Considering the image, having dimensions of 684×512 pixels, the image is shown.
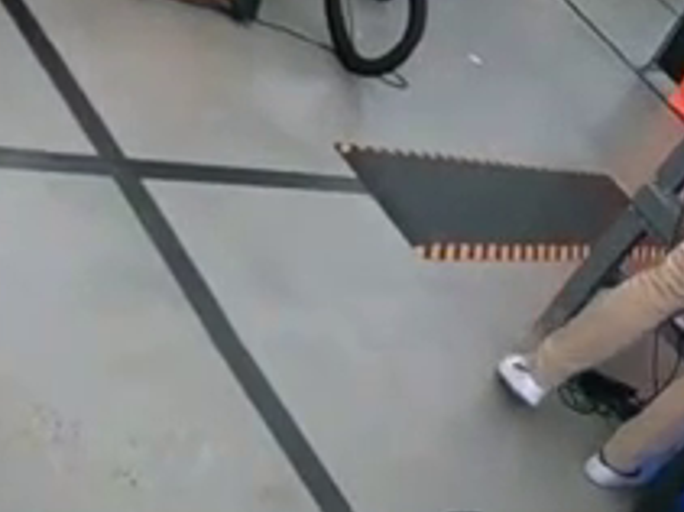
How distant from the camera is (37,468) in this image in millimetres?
1824

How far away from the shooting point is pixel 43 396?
1954 millimetres

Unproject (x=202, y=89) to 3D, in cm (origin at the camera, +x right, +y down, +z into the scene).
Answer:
(-37.2, -45.7, 309.6)

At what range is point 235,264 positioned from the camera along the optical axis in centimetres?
253.2

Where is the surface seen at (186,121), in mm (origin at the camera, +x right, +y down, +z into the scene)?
(-393, -344, 2910)

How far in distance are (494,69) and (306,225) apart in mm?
1857

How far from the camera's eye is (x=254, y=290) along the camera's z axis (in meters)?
2.49

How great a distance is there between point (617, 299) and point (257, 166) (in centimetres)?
106.6

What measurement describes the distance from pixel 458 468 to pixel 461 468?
0.01 meters

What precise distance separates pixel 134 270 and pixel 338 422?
0.54 m

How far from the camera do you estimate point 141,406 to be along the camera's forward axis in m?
2.04

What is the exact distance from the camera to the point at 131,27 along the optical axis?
3.17 meters

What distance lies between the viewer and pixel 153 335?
221.6 centimetres

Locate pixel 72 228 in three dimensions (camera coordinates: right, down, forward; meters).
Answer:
(-0.556, -0.050, 2.358)

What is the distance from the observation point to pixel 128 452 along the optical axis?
1.94 meters

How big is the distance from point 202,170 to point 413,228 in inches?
24.96

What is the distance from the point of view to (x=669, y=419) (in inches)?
94.41
